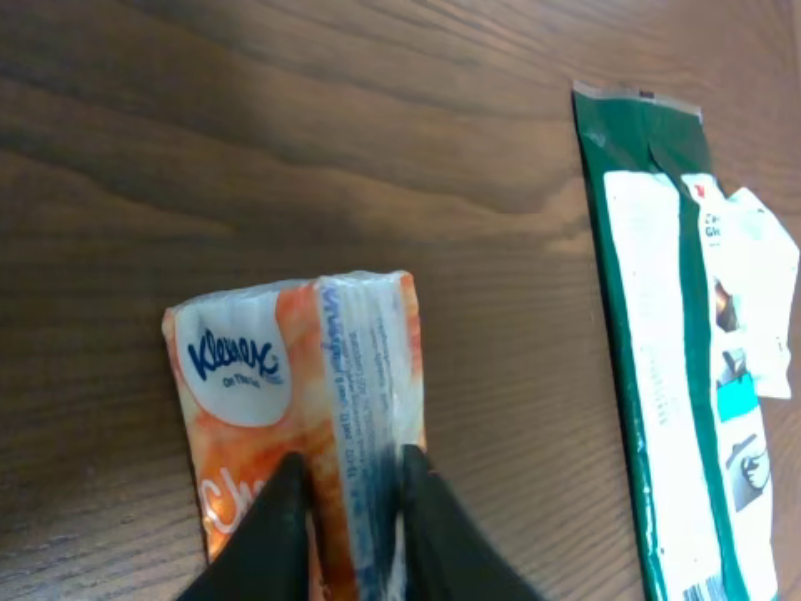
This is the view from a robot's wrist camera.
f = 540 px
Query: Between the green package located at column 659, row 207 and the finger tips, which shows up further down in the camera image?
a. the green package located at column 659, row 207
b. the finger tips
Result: b. the finger tips
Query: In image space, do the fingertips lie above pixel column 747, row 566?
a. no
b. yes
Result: b. yes
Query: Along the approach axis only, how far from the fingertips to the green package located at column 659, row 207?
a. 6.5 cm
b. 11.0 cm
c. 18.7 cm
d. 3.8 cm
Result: c. 18.7 cm
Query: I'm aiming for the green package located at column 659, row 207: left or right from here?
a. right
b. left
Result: a. right
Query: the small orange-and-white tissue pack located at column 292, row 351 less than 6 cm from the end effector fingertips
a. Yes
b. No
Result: a. Yes
